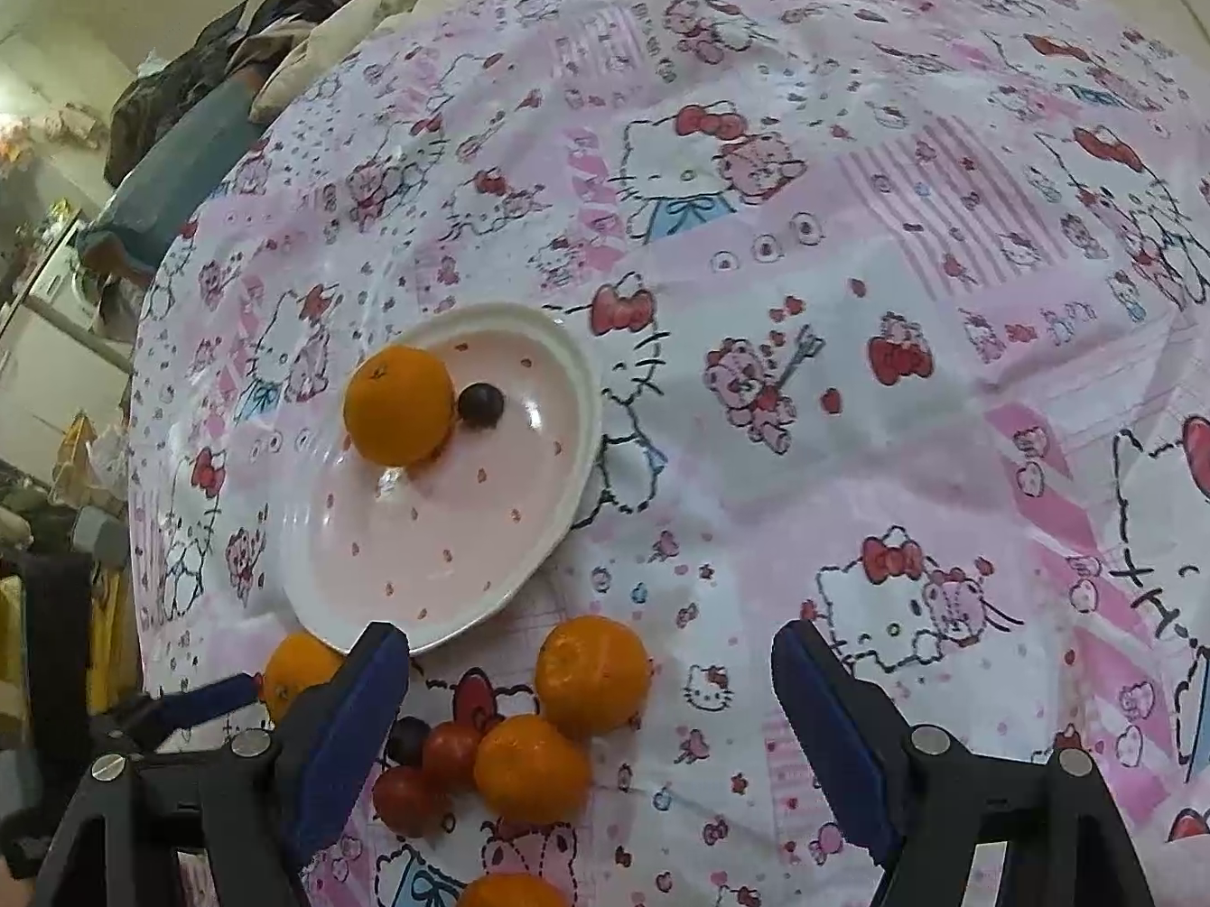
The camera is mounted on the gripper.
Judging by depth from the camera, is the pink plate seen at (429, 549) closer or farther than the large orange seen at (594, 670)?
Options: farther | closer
farther
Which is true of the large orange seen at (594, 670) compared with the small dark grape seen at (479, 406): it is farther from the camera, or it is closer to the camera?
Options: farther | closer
closer
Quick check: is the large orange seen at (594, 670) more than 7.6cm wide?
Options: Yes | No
No
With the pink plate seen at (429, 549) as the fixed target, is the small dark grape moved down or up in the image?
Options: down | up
down
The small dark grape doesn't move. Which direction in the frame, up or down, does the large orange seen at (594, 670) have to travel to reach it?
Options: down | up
up
